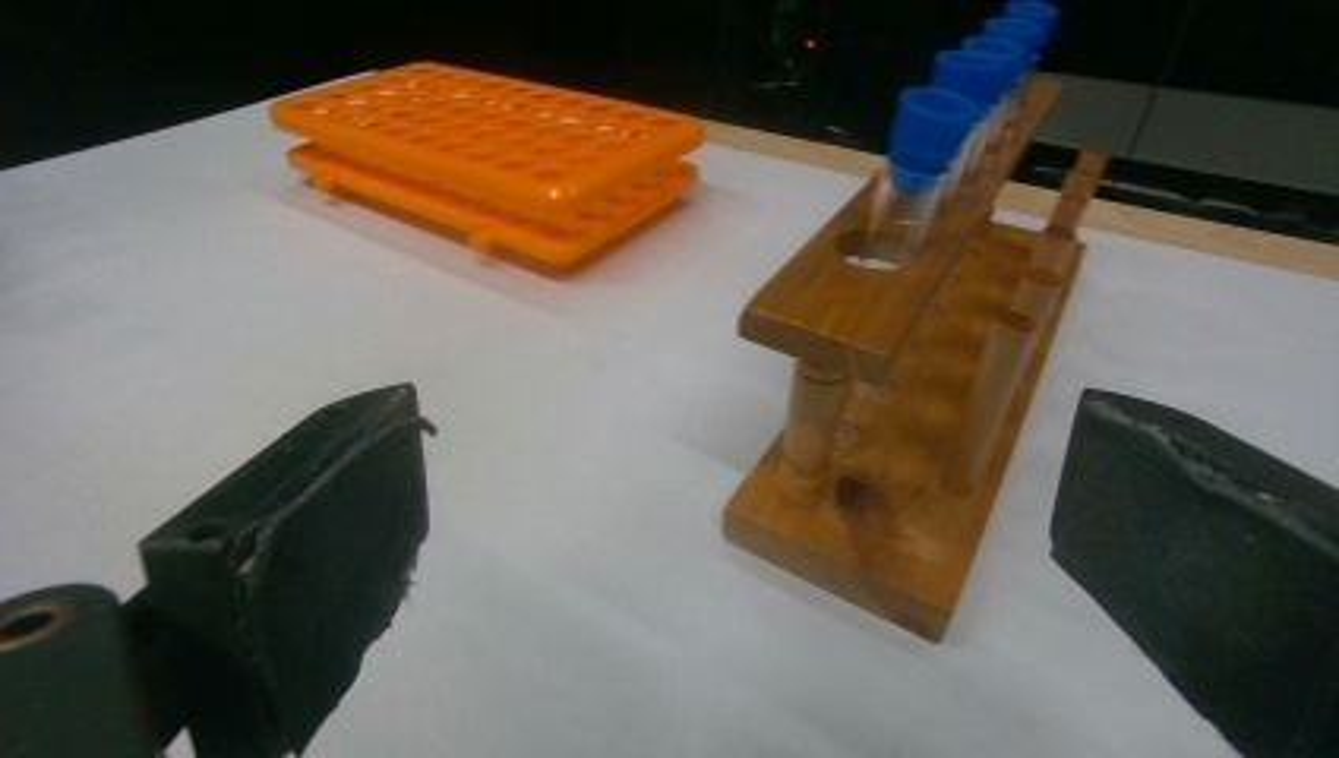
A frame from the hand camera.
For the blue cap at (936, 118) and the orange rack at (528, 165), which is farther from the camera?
The orange rack
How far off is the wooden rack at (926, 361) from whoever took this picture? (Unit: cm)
26 cm
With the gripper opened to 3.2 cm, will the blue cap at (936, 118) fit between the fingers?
Yes
